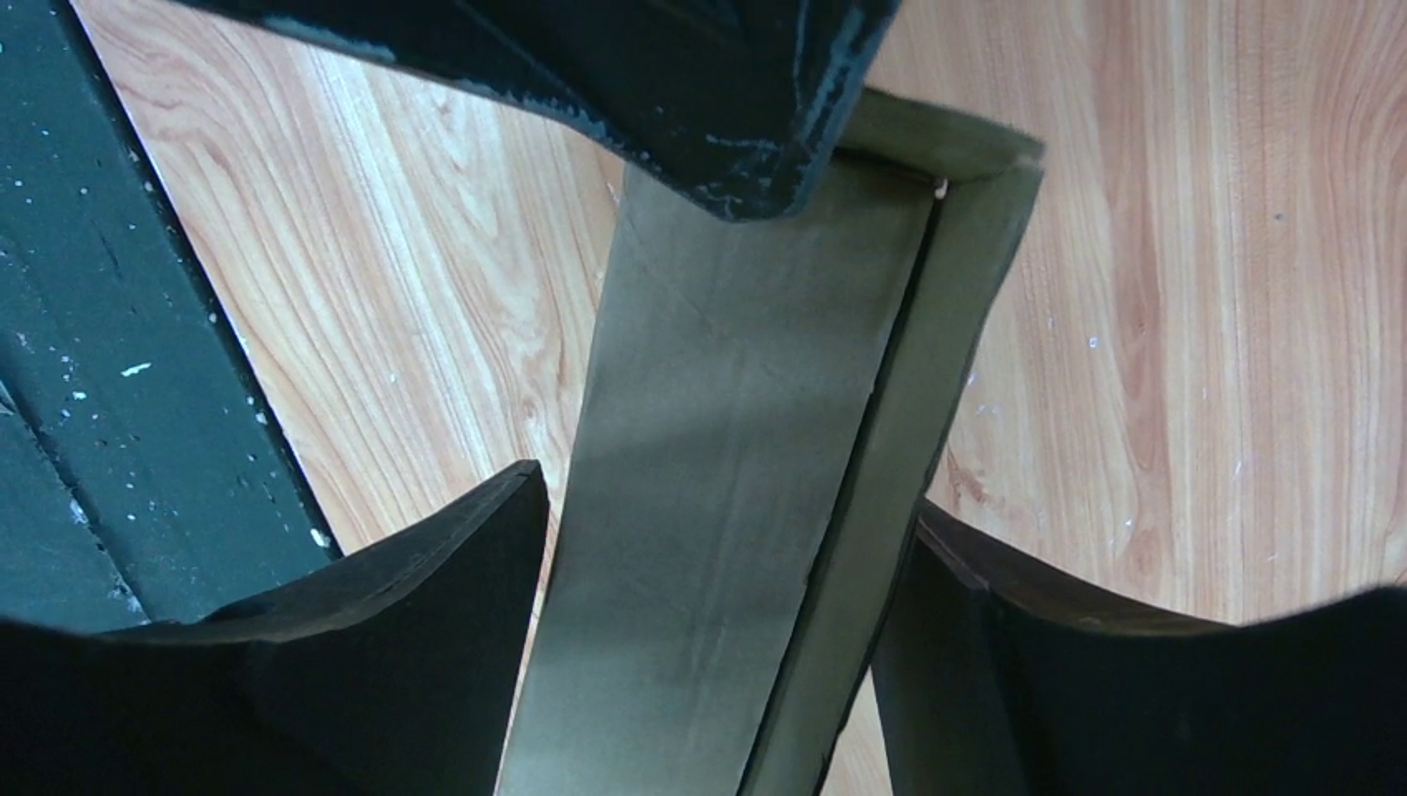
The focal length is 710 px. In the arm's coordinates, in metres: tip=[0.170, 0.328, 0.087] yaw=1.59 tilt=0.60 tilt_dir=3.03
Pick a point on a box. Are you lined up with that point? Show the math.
Box: pixel (730, 332)
Spot straight below the gripper: (668, 479)
Gap right in the picture ~ 0.009 m
Gap up in the picture ~ 0.038 m
Picture right, in the arm's axes = (cos(yaw), sin(yaw)) = (cos(1.59), sin(1.59)) = (-0.019, 1.000)
Picture up, in the arm's axes = (-sin(yaw), cos(yaw)) = (-1.000, -0.019)
Move = gap right * picture right + gap up * picture up = 0.009 * (-0.019, 1.000) + 0.038 * (-1.000, -0.019) = (-0.038, 0.008) m
New position = tip + move = (0.170, 0.328) + (-0.038, 0.008) = (0.132, 0.336) m
Distance to move = sqrt((-0.038)**2 + 0.008**2) = 0.039 m
Lined up (within 0.02 m)? 0.039 >= 0.02, so no
